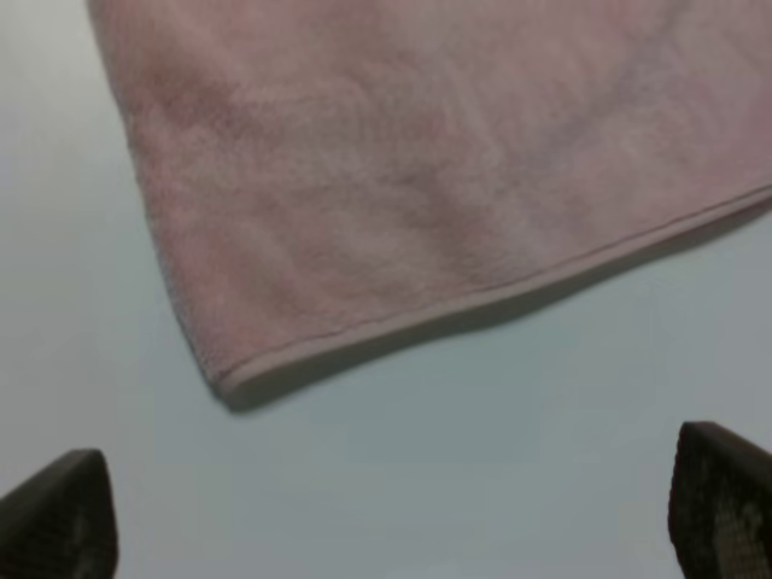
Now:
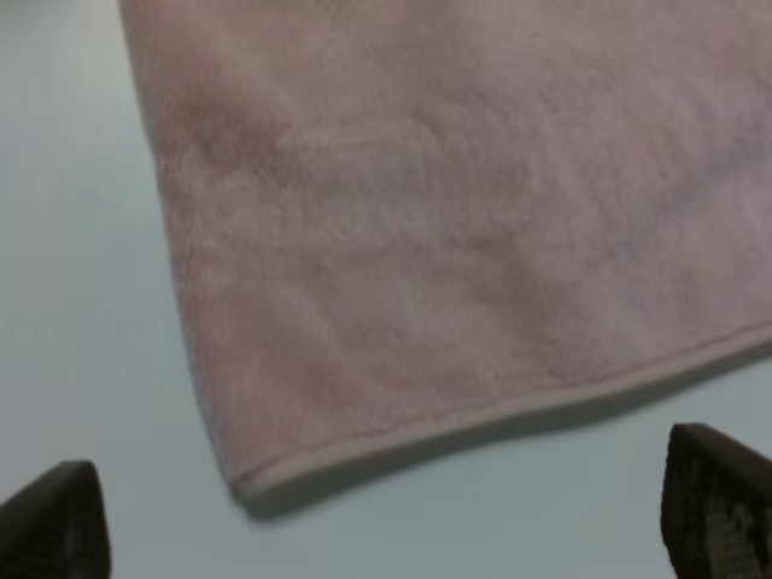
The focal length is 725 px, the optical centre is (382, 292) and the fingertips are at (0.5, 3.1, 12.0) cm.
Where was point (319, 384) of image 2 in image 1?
[280, 298]
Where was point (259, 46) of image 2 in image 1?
[209, 18]
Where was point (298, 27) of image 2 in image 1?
[241, 1]
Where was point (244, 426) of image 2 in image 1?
[220, 334]
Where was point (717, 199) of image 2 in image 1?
[600, 134]
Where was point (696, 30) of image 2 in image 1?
out of view
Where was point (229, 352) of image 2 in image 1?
[202, 276]
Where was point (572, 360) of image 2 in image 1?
[487, 268]
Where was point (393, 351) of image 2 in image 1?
[340, 269]
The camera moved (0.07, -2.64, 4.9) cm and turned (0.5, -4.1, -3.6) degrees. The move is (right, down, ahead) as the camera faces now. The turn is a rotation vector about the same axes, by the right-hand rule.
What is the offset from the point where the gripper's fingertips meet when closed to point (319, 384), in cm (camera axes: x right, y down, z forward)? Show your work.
Same point in image 1: (280, 298)
Lens distortion: small
Corrected for the turn = (280, 298) rotated by (-0.5, 4.1, 3.6) degrees = (332, 300)
Disparity in y = 300 − 384 = -84 px
Pixels from centre = 300 − 292 = 8 px
Depth = (focal length × move down − pixels from centre × move ahead) / disparity = (725 × (-2.64) − 8 × 4.9) / (-84) = (-1914 − 39.2) / (-84) = -1953.2 / (-84) = 23.3 cm
Right of the camera = (x − centre x) × depth / focal length = (319 − 382) × 23.3 / 725 = -2.0 cm
Down from the camera = (y − centre y) × depth / focal length = (384 − 292) × 23.3 / 725 = 3.0 cm
Offset = (right, down, depth) − fingertips = (-2.0, 3.0, 23.3) − (0.5, 3.1, 12.0) = (-2.5, -0.1, 11.3) cm
Between the fingers? no
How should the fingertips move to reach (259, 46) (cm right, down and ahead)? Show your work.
Same point in image 1: (209, 18)
Lens distortion: small, but the shift is too small to rely on once the turn is undone
Depth by eye ≈ 24.6 cm
Right of the camera = (x − centre x) × depth / focal length = (259 − 382) × 24.6 / 725 = -4.2 cm
Down from the camera = (y − centre y) × depth / focal length = (46 − 292) × 24.6 / 725 = -8.3 cm
Offset = (right, down, depth) − fingertips = (-4.2, -8.3, 24.6) − (0.5, 3.1, 12.0) = (-4.7, -11.4, 12.6) cm
Between the fingers? no
